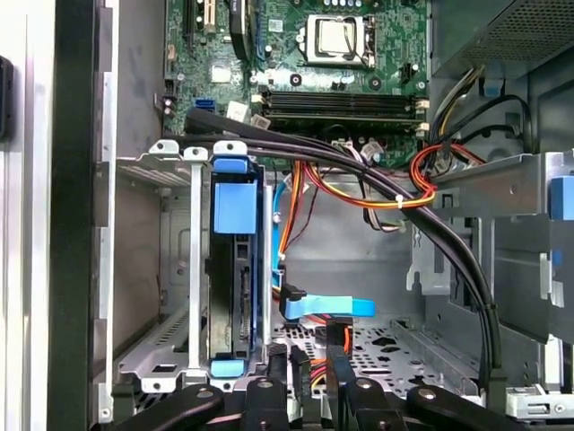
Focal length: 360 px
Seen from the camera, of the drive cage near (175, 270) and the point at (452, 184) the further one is the drive cage near (175, 270).
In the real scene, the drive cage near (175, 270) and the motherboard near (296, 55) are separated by 232 mm, point to point.
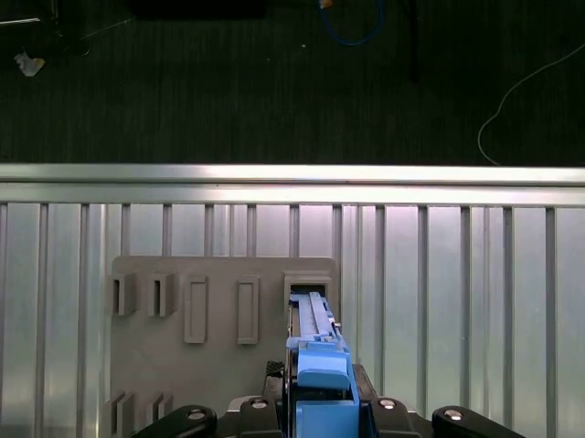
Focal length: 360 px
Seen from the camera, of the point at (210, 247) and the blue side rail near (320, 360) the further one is the point at (210, 247).
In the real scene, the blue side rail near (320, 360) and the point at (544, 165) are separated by 1342 mm, point to point.
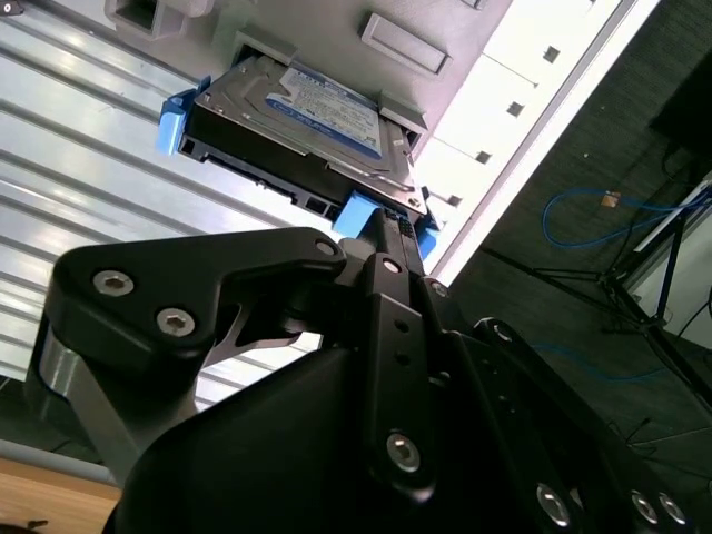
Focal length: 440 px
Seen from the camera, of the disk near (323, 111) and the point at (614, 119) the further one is the point at (614, 119).
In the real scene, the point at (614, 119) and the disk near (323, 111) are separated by 1171 mm, point to point.
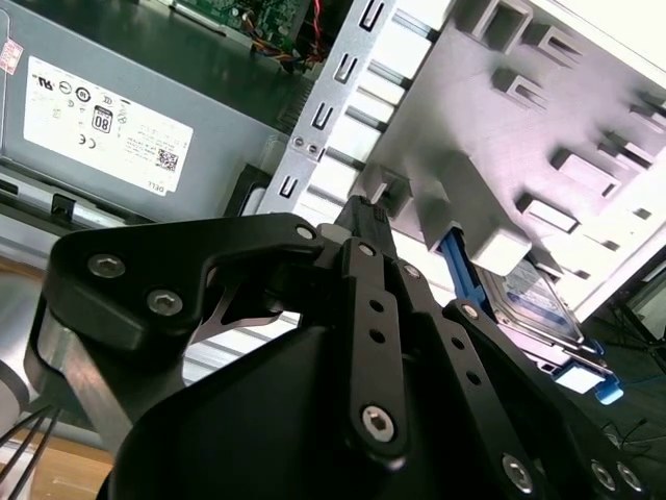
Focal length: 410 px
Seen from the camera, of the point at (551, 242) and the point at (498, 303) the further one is the point at (551, 242).
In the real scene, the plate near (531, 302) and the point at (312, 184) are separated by 209 mm, point to point.
